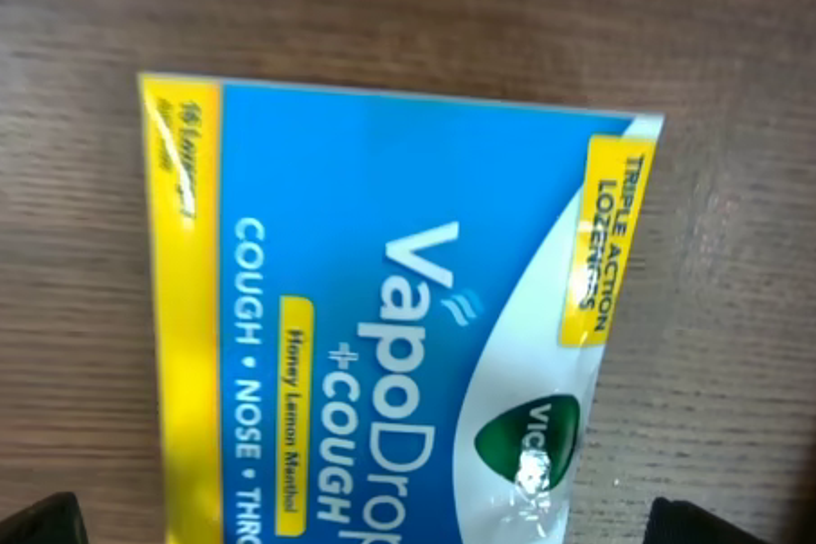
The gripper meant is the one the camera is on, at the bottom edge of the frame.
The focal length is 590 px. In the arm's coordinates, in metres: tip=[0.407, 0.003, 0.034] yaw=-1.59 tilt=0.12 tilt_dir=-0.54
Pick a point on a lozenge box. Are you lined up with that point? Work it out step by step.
Lozenge box: at (386, 348)
Spot straight below the gripper: (375, 481)
Gap right in the image ≈ 0.002 m
Gap up in the image ≈ 0.026 m
Image right, in the arm's axes = (cos(yaw), sin(yaw)) = (cos(-1.59), sin(-1.59)) = (-0.019, -1.000)
Image up, in the arm's axes = (-sin(yaw), cos(yaw)) = (1.000, -0.019)
Move = gap right × image right + gap up × image up = 0.002 × (-0.019, -1.000) + 0.026 × (1.000, -0.019) = (0.026, -0.002) m
Goal = tip + move = (0.407, 0.003) + (0.026, -0.002) = (0.433, 0.001) m
Distance to move = √(0.026² + (-0.002)²) = 0.026 m
Lined up (within 0.02 m)? 0.026 ≥ 0.02, so no
